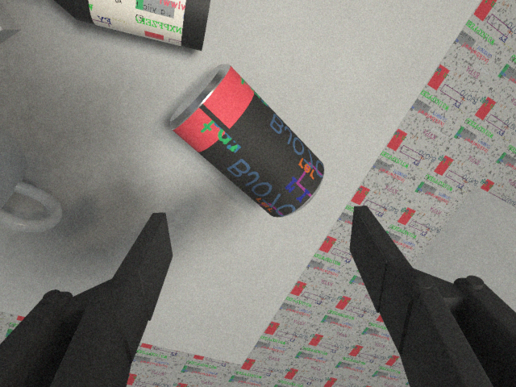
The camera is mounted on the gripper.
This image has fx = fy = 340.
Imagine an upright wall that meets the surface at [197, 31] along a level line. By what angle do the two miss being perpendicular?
33°
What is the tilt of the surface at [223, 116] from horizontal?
10°
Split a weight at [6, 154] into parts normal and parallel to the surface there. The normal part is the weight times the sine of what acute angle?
7°
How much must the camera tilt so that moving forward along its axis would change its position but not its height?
63°
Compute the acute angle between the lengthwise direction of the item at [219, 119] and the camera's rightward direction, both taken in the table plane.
46°
